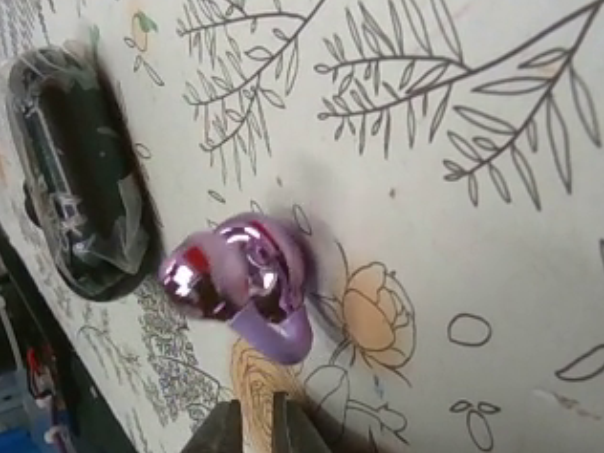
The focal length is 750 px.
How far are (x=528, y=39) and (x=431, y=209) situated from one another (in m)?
0.03

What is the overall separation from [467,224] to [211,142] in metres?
0.07

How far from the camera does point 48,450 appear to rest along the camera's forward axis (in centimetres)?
75.3

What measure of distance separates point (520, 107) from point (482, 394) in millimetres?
37

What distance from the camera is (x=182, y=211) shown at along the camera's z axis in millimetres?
175

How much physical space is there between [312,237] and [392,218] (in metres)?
0.02

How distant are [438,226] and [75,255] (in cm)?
11.6

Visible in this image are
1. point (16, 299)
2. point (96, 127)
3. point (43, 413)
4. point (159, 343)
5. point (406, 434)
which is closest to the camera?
point (406, 434)

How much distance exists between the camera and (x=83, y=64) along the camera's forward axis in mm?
194

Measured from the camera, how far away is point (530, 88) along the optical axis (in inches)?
3.03

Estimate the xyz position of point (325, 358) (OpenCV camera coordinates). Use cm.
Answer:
(0.4, 2.3, 13.0)

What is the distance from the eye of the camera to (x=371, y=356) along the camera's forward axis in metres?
0.12

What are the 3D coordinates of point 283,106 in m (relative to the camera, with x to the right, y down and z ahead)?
(-0.003, -0.019, 0.121)

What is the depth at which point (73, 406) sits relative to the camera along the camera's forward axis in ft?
1.42

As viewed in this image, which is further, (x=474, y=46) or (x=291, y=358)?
(x=291, y=358)

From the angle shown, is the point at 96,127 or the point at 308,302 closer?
the point at 308,302

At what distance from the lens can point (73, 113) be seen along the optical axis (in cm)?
18.5

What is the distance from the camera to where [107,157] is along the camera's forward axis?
18.6 cm

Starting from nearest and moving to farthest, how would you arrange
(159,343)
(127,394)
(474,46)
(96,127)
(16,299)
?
(474,46)
(96,127)
(159,343)
(127,394)
(16,299)

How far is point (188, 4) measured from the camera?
142 millimetres

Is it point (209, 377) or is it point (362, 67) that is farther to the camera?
point (209, 377)

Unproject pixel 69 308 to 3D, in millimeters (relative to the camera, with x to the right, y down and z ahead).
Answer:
(-110, 39, 348)

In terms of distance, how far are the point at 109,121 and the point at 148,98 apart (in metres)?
0.02
